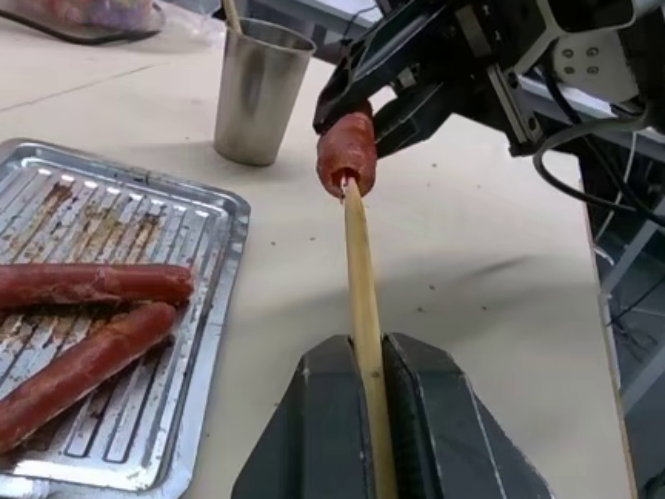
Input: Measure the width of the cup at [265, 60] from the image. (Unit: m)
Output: Around 0.052 m across.
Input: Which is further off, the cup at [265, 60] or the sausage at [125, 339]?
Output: the cup
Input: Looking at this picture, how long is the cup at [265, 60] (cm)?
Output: Around 10.2 cm long.
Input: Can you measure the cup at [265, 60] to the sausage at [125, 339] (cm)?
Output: 25.1 cm
